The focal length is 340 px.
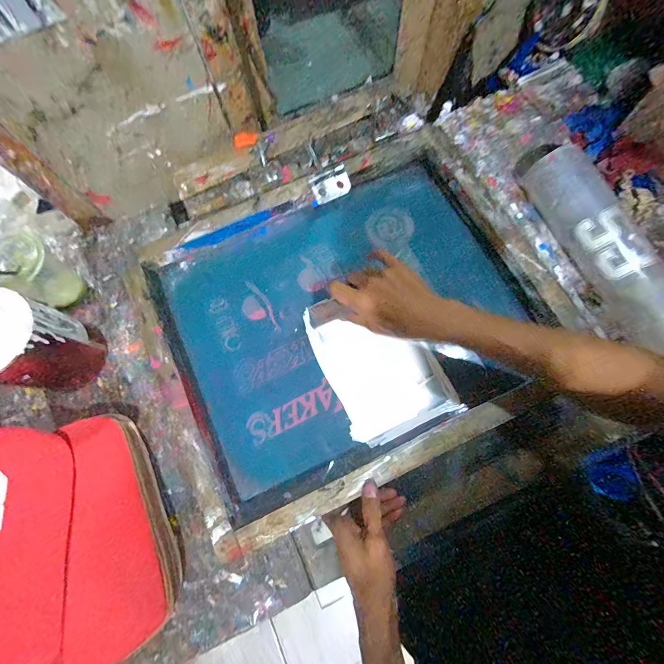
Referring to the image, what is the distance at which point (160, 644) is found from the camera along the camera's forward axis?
40.5 cm

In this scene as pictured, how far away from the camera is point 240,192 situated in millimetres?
528

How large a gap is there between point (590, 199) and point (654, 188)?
5.99 inches

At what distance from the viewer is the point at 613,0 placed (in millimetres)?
535

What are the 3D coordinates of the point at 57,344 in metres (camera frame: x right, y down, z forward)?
(-0.345, 0.016, 0.425)

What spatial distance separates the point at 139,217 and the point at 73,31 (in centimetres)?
24.1

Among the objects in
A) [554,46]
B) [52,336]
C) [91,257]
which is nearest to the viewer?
[52,336]

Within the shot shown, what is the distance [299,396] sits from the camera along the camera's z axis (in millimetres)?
481

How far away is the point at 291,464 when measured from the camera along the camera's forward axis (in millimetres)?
452

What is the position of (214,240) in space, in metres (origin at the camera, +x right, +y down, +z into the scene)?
(-0.186, -0.145, 0.538)

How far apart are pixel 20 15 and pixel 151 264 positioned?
0.959 ft

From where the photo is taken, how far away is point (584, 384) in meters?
0.348

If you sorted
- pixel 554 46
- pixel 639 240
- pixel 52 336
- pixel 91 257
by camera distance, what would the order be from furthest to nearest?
pixel 554 46 > pixel 91 257 > pixel 639 240 > pixel 52 336

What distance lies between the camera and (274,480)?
444 millimetres

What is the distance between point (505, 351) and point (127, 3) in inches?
23.59

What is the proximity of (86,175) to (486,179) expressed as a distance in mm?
664

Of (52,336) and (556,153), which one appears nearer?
(52,336)

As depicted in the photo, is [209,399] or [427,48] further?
[427,48]

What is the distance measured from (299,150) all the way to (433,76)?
14.57 inches

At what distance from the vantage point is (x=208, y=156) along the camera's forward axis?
60.9cm

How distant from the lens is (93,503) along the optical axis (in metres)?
0.439

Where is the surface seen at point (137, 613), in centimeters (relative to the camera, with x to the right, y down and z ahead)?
(-24.6, 35.7, 42.9)

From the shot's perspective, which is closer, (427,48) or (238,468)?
(238,468)
